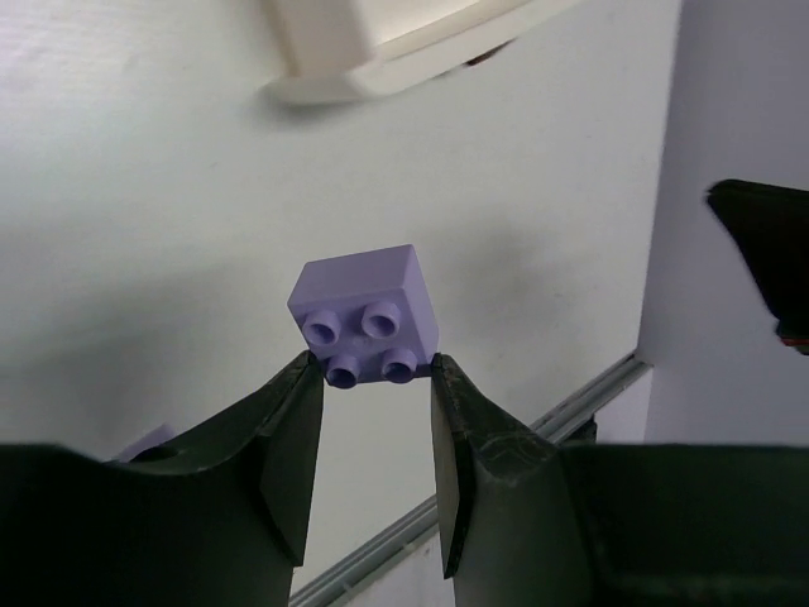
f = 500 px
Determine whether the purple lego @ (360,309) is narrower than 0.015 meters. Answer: No
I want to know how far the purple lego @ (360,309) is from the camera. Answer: 12.4 centimeters from the camera.
